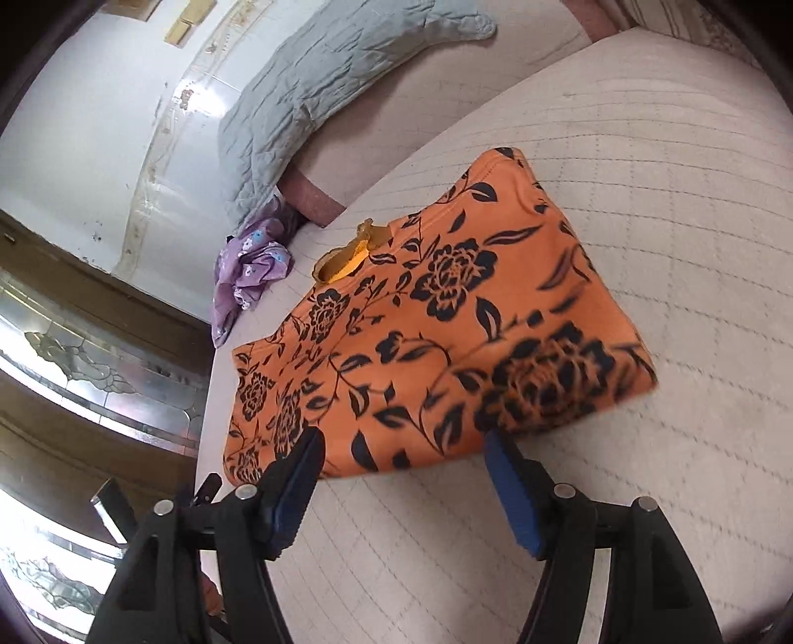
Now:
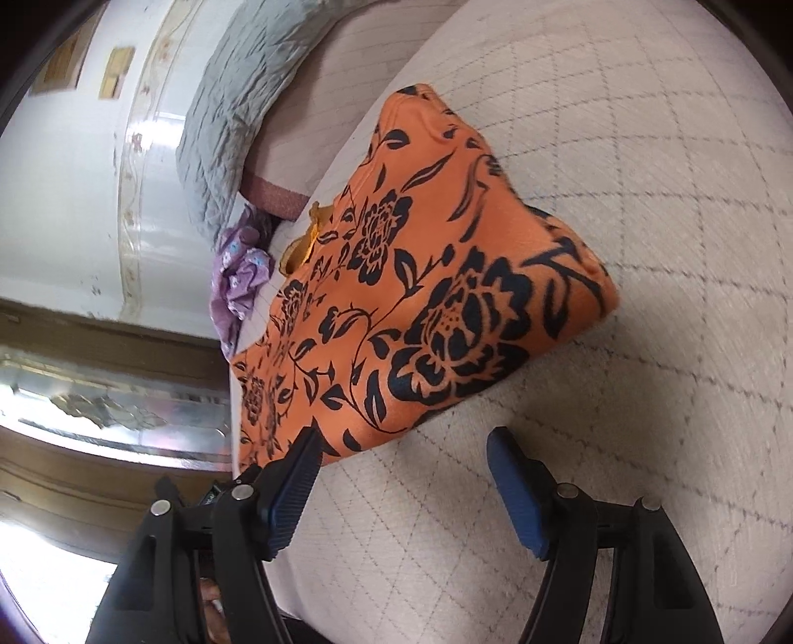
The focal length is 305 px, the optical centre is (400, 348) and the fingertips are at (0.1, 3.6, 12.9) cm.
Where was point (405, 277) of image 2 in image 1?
[488, 325]
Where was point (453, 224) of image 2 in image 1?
[542, 294]
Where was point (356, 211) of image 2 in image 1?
[422, 244]
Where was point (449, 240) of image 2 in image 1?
[537, 306]
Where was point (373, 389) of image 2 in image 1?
[452, 418]
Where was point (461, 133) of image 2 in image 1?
[552, 212]
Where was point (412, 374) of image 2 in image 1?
[500, 412]
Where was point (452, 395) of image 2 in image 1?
[529, 433]
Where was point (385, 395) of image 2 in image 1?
[466, 425]
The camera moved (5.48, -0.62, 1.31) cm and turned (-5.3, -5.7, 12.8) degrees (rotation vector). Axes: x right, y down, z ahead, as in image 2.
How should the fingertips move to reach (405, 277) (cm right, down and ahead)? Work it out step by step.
In image 1: (488, 325)
Lens distortion: small
Without the rotation = (488, 325) rotated by (5.3, 5.7, -12.8) degrees = (512, 272)
Parallax in x = 512 - 405 = 107 px
Pixels from centre = 512 - 400 = 112 px
Depth = (focal length * move right - pixels from centre * move ahead) / parallax = (305 * 5.48 - 112 * 1.31) / 107 = (1671.4 - 146.72) / 107 = 1524.68 / 107 = 14.2 cm
Right of the camera = (x - centre x) * depth / focal length = (405 - 400) * 14.2 / 305 = 0.2 cm
Down from the camera = (y - centre y) * depth / focal length = (277 - 348) * 14.2 / 305 = -3.3 cm
Offset = (right, down, depth) - fingertips = (0.2, -3.3, 14.2) - (0.1, 3.6, 12.9) = (0.1, -6.9, 1.3) cm
Would the fingertips close on that exact spot? no
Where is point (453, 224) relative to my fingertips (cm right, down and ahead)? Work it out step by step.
In image 1: (542, 294)
Lens distortion: too large to triangulate
Depth ~ 12.5 cm
Right of the camera ~ 2.3 cm
Down from the camera ~ -5.4 cm
Offset = (right, down, depth) - fingertips = (2.3, -5.4, 12.5) - (0.1, 3.6, 12.9) = (2.2, -9.0, -0.4) cm
Would the fingertips close on that exact spot? no
